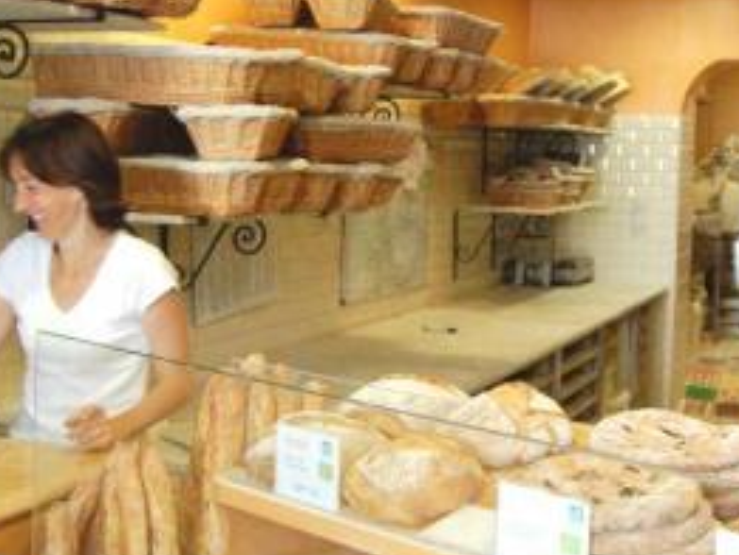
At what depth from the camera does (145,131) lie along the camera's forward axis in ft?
12.2

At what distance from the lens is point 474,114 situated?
20.9 ft

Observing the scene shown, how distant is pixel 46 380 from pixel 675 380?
23.5ft

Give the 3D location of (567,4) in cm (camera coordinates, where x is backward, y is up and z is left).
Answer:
(-846, 171, -124)

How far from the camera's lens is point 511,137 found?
7919 millimetres

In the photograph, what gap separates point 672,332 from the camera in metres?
8.60

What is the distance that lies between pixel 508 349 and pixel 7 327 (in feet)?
9.14

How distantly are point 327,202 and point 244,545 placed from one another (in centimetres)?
217

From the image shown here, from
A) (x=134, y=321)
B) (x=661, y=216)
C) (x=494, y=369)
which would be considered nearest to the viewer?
(x=134, y=321)

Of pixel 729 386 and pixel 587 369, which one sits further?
pixel 729 386

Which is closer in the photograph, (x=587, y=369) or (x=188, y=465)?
(x=188, y=465)

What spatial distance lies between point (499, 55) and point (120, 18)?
492 centimetres

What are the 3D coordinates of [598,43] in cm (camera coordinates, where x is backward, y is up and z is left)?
(-842, 146, -143)

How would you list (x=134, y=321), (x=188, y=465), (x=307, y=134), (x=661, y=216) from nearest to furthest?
(x=188, y=465), (x=134, y=321), (x=307, y=134), (x=661, y=216)

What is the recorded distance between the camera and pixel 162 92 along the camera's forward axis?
11.6ft

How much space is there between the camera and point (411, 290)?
668cm

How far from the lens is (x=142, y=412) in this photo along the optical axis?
2040 mm

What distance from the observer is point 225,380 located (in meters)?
1.96

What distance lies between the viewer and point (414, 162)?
573cm

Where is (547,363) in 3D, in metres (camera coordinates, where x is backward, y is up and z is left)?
(-6.11, -0.38, -0.79)

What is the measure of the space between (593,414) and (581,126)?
1.56 metres

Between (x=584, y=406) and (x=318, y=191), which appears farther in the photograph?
(x=584, y=406)

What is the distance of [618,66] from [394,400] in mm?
6864
